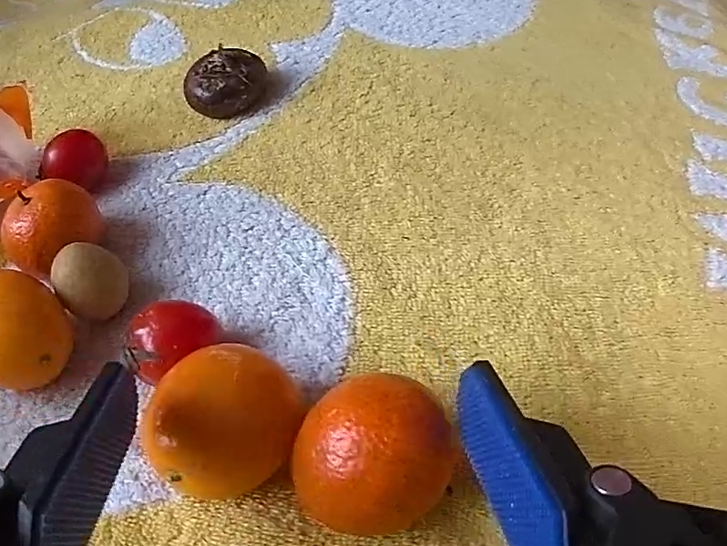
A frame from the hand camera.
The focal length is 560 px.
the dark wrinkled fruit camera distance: 26 centimetres
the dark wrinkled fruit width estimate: 4 centimetres
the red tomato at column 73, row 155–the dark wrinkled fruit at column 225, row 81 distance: 8 centimetres
